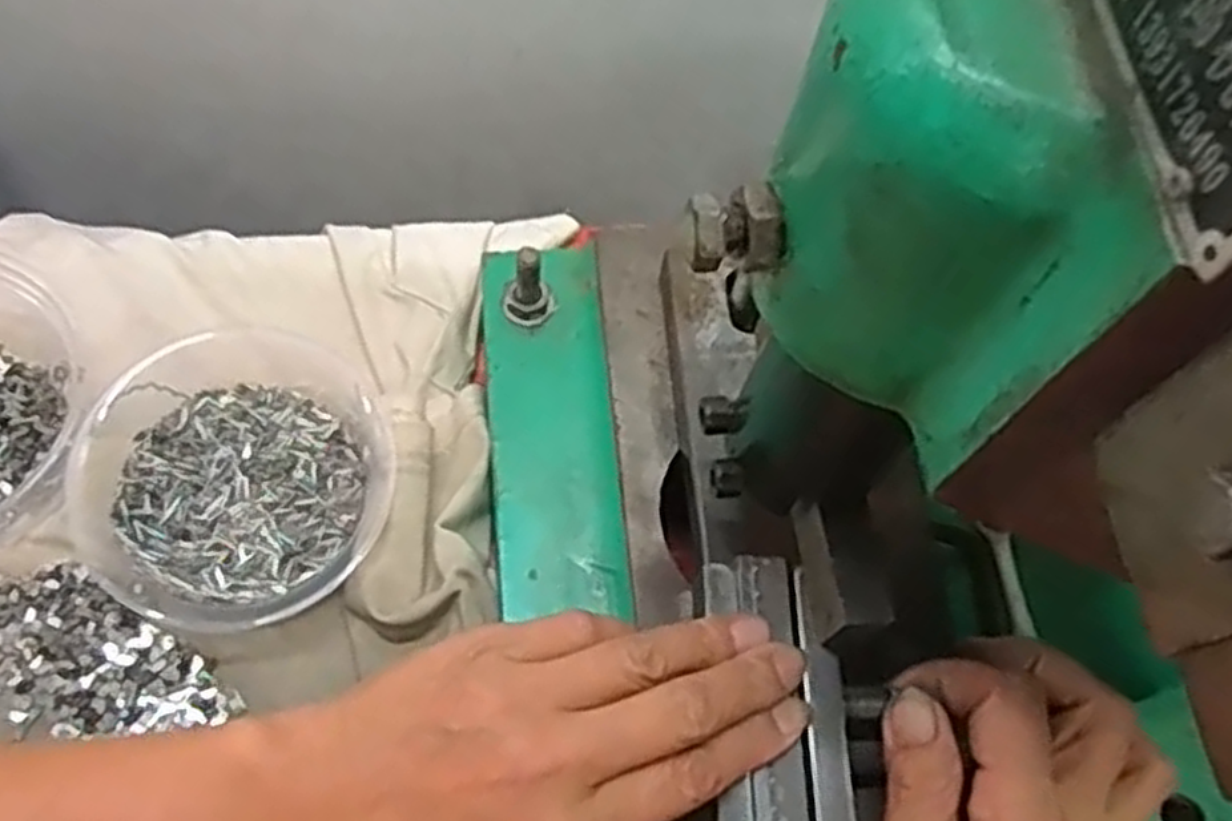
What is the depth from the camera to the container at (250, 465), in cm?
40.6
